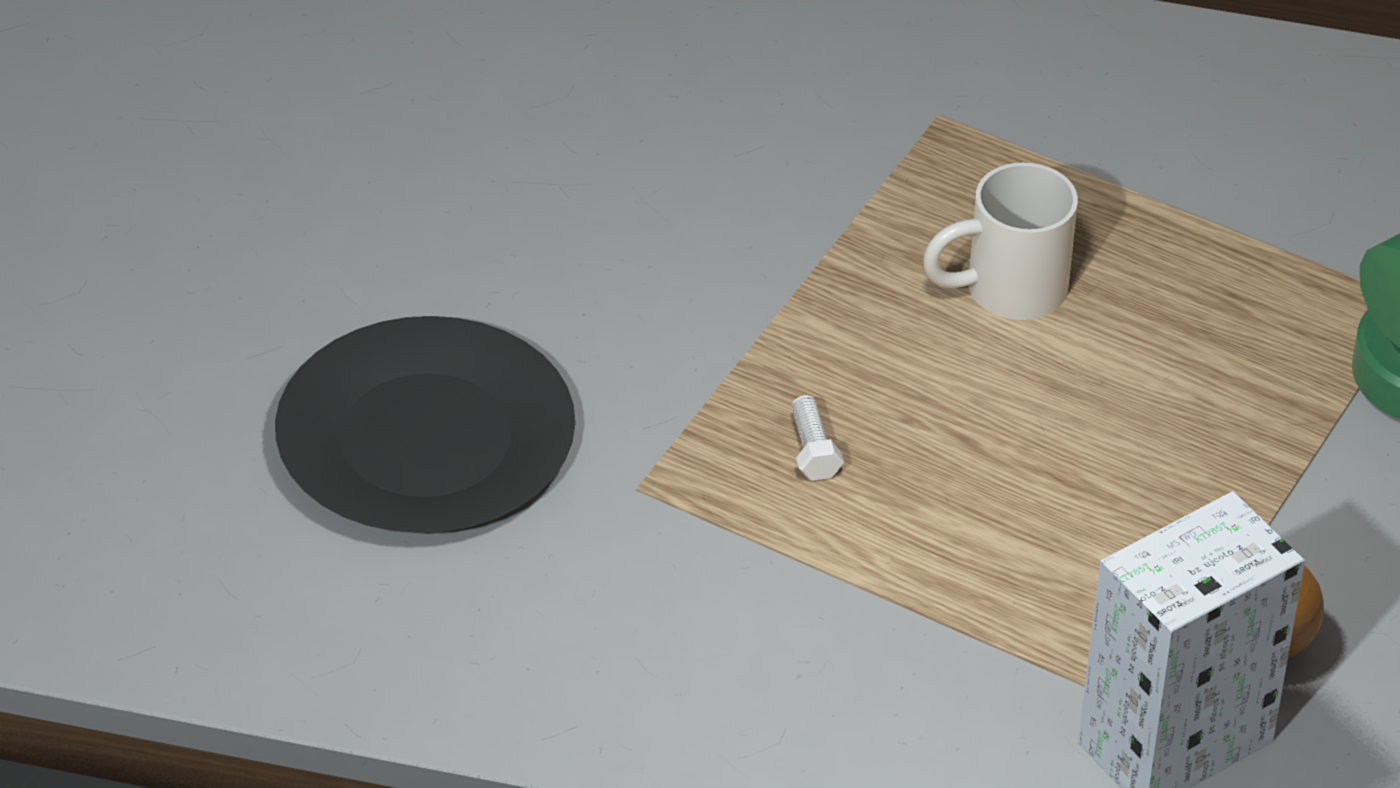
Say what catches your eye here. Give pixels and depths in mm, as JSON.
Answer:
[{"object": "box", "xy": [1189, 647], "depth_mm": 2396}, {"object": "mug", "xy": [1014, 242], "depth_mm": 2720}]

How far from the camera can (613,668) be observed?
255.9 cm

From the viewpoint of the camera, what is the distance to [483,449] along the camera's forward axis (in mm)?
2678

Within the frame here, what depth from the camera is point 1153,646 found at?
2397mm

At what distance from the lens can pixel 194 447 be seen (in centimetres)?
268.1

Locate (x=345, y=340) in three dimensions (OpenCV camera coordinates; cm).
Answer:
(-22.7, -3.4, 272.7)

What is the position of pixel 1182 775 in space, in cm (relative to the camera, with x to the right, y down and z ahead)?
(28.2, 22.3, 248.6)

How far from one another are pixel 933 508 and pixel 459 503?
0.295m

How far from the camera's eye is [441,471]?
266.4 centimetres

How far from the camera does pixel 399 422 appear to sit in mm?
2693

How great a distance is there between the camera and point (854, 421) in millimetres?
2702

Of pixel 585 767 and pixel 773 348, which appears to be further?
pixel 773 348

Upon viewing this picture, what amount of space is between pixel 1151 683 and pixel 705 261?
527 millimetres

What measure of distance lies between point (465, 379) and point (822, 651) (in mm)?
315

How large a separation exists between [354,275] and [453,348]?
0.339 feet

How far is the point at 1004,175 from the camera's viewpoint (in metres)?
2.757

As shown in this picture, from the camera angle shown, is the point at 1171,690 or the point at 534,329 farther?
the point at 534,329
